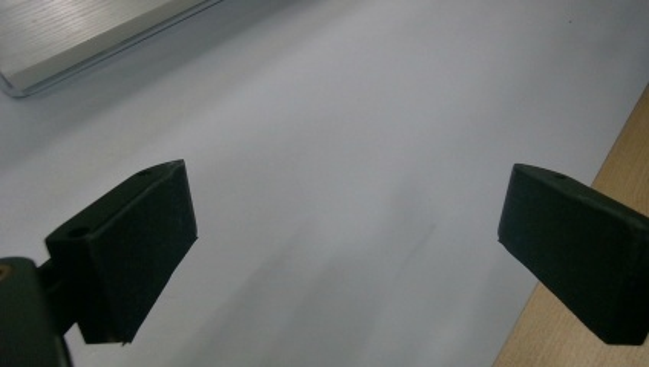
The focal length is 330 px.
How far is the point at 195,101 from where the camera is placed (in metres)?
0.18

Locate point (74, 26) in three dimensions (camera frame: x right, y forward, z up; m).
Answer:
(-0.147, 0.193, 0.092)

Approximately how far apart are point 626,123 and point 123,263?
0.24 meters

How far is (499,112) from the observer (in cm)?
18.4

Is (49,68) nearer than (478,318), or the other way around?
(478,318)

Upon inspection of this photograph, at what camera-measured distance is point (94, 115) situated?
177 millimetres

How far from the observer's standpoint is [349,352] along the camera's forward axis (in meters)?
0.12

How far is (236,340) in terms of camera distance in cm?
12.1

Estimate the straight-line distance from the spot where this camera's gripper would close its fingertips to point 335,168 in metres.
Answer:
0.05

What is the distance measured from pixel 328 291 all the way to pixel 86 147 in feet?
0.46

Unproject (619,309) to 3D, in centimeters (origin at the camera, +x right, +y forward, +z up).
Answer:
(5.8, 6.5, -2.5)

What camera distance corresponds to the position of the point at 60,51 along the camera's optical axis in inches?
7.12

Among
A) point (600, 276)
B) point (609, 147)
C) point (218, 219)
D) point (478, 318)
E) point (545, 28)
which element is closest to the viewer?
point (600, 276)

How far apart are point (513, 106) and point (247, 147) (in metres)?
0.15

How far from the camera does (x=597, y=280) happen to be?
69mm

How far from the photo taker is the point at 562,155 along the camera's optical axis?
0.17 metres

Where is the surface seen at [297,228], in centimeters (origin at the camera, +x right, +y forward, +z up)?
(-1.2, 14.5, -1.9)

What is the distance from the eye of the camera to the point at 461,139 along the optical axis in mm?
173

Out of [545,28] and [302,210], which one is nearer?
[302,210]

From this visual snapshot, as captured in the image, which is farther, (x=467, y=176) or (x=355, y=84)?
(x=355, y=84)

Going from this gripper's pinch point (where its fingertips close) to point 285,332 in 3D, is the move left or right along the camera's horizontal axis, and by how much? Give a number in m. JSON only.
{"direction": "left", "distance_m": 0.024}

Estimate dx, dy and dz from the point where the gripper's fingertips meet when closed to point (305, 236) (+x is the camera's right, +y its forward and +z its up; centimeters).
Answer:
(-1.8, 3.2, -2.1)

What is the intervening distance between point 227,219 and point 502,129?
0.489ft

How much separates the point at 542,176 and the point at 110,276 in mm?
101

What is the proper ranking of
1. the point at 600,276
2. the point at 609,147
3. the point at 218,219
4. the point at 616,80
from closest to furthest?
the point at 600,276
the point at 218,219
the point at 609,147
the point at 616,80

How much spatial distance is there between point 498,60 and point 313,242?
0.546 ft

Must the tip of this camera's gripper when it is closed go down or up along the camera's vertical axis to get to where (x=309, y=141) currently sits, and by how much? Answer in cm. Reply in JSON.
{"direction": "up", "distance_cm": 2.4}
